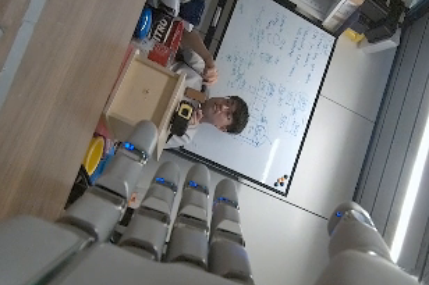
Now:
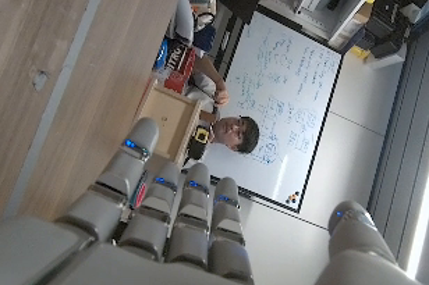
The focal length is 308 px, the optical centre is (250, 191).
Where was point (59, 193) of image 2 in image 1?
[25, 159]
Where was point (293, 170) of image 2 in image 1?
[282, 153]
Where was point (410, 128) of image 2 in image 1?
[400, 115]
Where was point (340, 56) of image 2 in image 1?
[334, 38]
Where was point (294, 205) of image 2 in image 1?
[282, 188]
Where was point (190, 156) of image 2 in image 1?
[173, 132]
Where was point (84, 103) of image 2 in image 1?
[51, 66]
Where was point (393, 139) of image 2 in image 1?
[383, 126]
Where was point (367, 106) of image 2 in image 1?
[358, 91]
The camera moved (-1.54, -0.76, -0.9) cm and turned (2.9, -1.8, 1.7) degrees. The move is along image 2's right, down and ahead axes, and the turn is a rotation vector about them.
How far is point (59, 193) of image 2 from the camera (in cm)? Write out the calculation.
Same point in image 1: (25, 159)
Lens distortion: small
Corrected for the turn = (25, 159) rotated by (-2.9, 1.8, -1.7) degrees = (40, 182)
Parallax in x = 40 - 59 = -19 px
Pixels from centre = 40 - 250 = -210 px
Depth = (focal length * move right - pixels from centre * move ahead) / parallax = (308 * (-1.54) - (-210) * (-0.9)) / (-19) = (-474.32 - 189) / (-19) = -663.32 / (-19) = 34.9 cm
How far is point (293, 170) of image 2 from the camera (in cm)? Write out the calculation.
Same point in image 1: (282, 153)
Lens distortion: small
Corrected for the turn = (282, 153) rotated by (-2.9, 1.8, -1.7) degrees = (291, 168)
Parallax in x = 291 - 293 = -2 px, too small to triangulate
Depth by eye: about 215.0 cm
